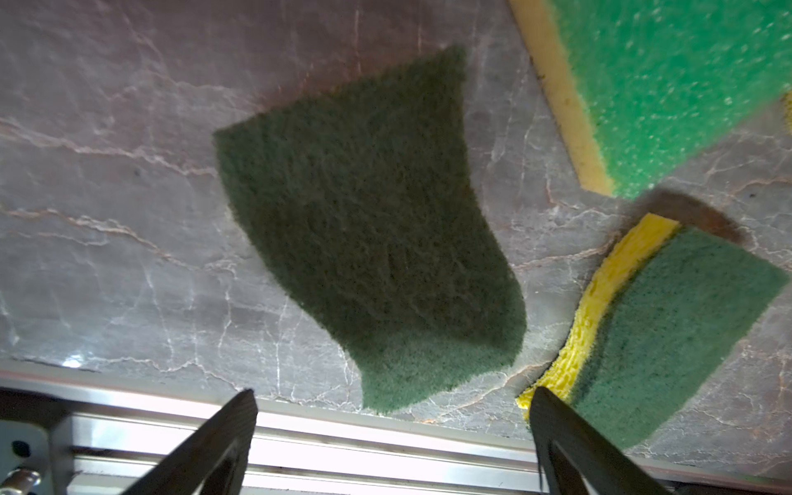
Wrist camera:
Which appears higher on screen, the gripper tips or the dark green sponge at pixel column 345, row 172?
the dark green sponge at pixel column 345, row 172
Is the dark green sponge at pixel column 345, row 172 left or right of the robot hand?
left
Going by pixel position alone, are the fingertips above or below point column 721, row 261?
below
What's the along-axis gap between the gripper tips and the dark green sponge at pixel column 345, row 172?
13 mm
